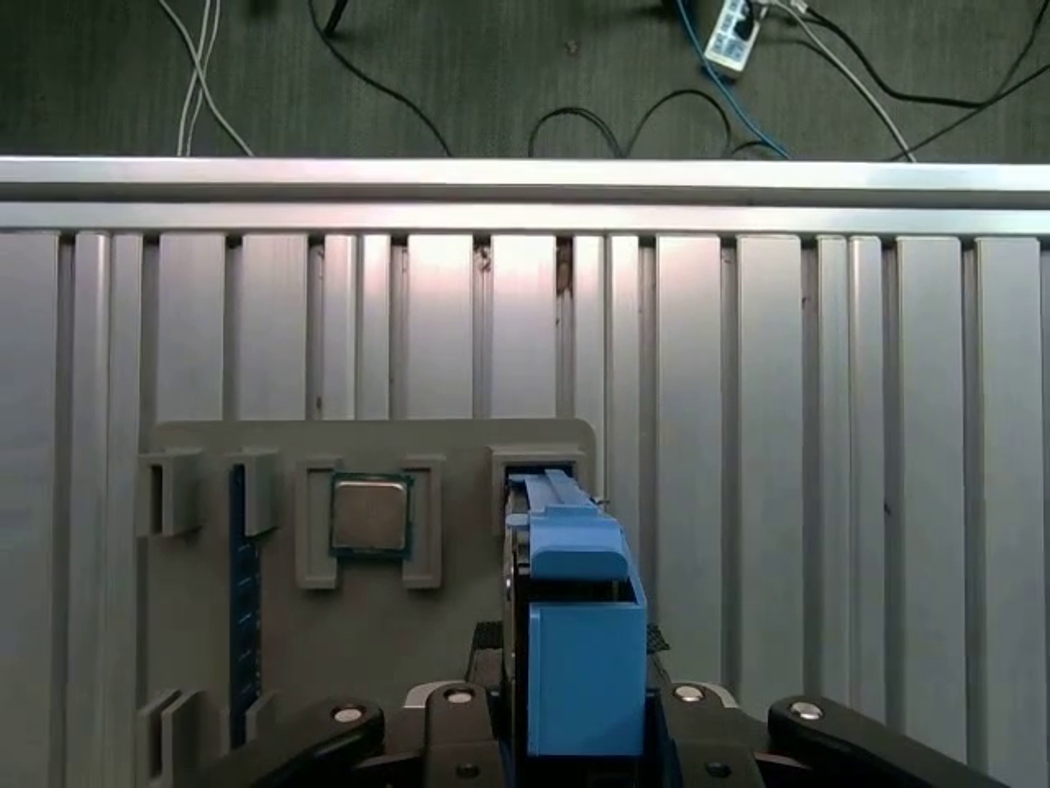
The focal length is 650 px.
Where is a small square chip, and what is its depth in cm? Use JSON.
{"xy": [371, 514], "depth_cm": 29.0}
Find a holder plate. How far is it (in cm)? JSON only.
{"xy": [442, 626], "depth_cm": 30.1}
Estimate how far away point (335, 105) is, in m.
1.165
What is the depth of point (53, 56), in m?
1.168
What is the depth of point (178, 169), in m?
0.313
